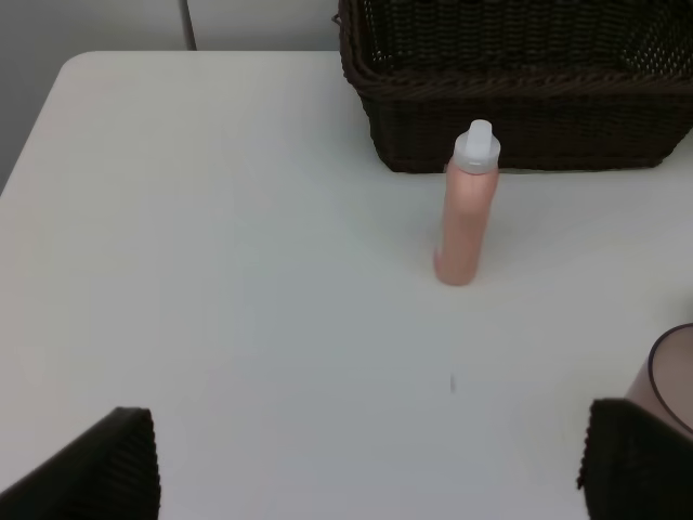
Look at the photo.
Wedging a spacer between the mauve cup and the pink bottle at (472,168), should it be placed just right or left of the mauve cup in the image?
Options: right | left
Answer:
left
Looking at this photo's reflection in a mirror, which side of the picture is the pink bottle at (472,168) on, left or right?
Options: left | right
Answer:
left
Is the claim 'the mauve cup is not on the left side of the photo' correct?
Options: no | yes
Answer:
yes
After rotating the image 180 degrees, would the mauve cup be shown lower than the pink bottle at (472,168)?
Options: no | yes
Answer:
no
